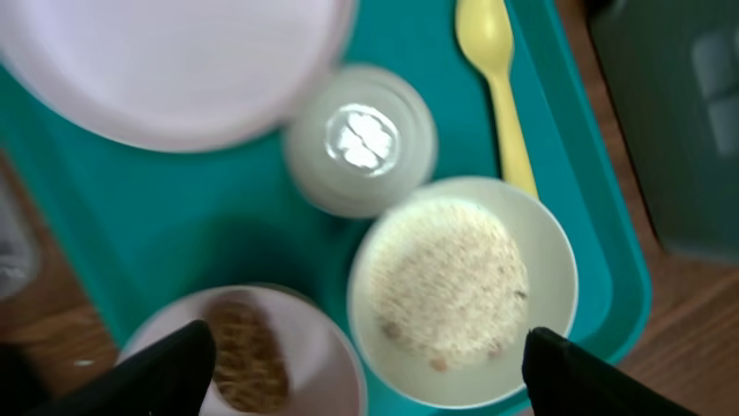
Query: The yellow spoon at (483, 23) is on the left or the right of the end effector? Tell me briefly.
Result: I'd say right.
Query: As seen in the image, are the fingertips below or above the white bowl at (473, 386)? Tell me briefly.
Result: In the image, the fingertips are above the white bowl at (473, 386).
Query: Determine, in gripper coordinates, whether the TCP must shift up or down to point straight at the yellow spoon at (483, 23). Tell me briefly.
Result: Go up.
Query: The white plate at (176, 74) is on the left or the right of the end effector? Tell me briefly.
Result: I'd say left.
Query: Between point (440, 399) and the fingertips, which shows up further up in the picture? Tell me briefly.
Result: The fingertips are further up in the picture.
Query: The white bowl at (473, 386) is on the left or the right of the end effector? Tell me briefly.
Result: I'd say right.
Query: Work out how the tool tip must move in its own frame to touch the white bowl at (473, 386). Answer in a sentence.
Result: Shift 2.3 inches to the right, 4.4 inches down and 3.0 inches forward.
